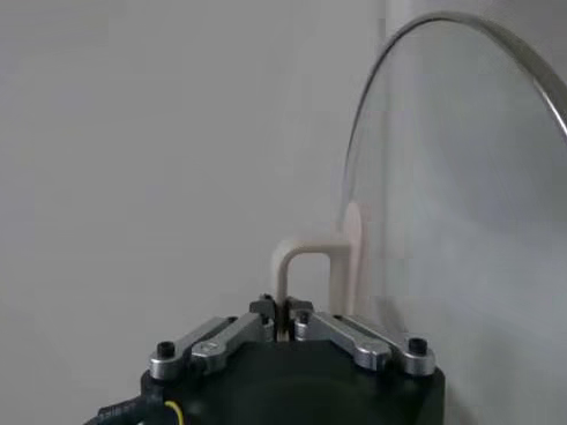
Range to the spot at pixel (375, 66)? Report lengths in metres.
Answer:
0.467 metres
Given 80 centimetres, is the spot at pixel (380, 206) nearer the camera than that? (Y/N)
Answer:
Y
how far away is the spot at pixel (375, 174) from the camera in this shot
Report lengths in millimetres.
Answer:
512 millimetres
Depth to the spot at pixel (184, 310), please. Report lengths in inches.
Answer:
21.2 inches
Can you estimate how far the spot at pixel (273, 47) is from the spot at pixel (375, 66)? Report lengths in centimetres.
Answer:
12.7 centimetres
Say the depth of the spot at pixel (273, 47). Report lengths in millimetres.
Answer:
465 millimetres
